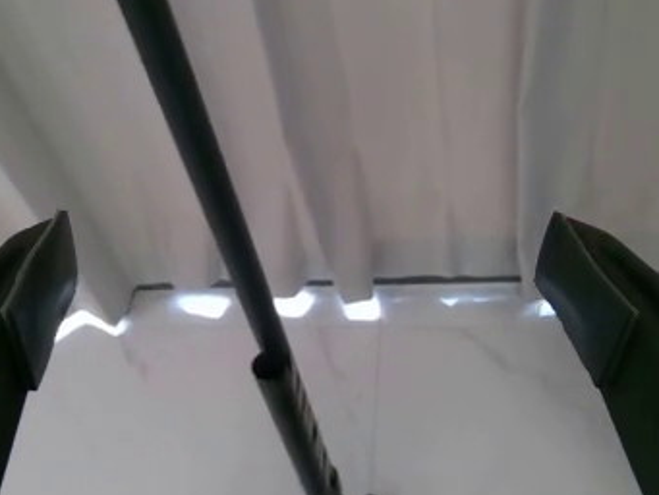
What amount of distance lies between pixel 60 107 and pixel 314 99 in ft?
1.56

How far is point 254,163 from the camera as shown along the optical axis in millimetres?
1230

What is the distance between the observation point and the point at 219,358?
1.39m

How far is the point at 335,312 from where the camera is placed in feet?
4.69

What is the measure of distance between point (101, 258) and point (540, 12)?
101.5cm

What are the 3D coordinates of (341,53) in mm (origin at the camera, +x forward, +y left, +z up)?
(1052, -16, 319)

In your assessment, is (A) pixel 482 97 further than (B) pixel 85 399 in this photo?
No

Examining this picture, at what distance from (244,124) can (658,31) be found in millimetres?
683

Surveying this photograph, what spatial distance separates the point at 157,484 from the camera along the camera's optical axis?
120.9 centimetres

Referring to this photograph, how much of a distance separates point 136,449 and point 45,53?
79.3 centimetres

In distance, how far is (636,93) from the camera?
3.723 ft

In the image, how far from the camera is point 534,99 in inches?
44.51

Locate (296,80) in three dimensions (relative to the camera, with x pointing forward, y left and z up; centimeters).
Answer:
(108.4, 5.9, 28.5)

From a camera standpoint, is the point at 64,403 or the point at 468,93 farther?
the point at 64,403

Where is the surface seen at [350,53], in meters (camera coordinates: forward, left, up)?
(1.053, -0.031, 0.318)

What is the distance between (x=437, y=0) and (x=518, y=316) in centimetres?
67.7

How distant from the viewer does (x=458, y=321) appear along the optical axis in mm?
1367

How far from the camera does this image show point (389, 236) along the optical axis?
1.39 meters

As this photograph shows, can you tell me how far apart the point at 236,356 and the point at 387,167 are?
0.52 m

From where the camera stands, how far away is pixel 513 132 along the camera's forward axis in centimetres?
118.5
